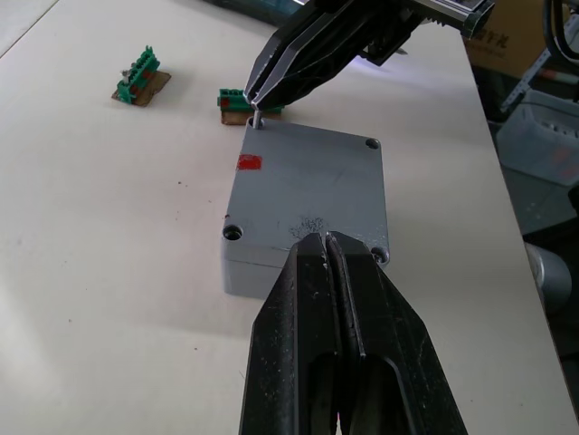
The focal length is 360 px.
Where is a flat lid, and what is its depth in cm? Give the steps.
Pixel: (308, 181)
Opposite edges: (232, 193), (384, 193)
Size in the image = 384 - 232 = 152 px
Physical size ~ 7.0 cm
Depth = focal length * physical size / size in the image = 360 * 7.0 / 152 = 16.6 cm
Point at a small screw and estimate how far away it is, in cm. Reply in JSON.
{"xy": [258, 121], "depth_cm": 17.6}
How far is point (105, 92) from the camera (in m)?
0.261
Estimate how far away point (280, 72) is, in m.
0.150
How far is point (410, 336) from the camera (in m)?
0.062
